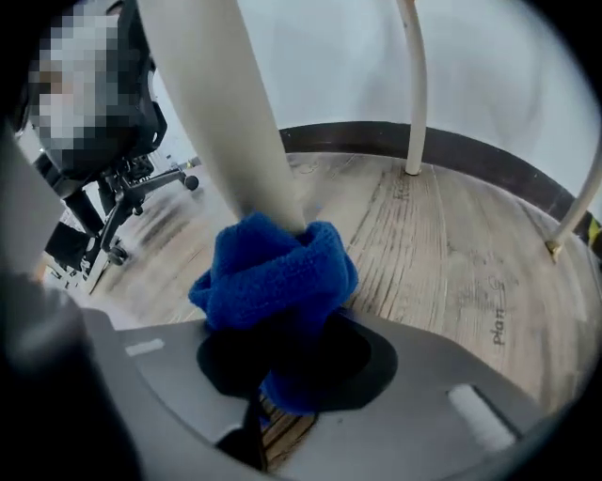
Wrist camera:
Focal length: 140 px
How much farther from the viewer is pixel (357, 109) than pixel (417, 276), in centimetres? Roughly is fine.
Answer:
15 cm
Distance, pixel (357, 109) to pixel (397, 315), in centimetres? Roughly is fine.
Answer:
42 cm
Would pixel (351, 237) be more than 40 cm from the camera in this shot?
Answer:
no
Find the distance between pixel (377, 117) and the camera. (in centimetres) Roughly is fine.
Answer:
26 cm
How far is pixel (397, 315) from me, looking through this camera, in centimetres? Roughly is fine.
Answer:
10 cm
